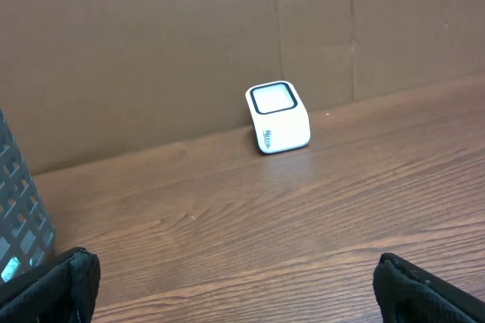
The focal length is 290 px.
Input: Which way, and how far, should the hand shift sideways to be centered on the grey basket at (0,230)?
Output: 8.2 inches left.
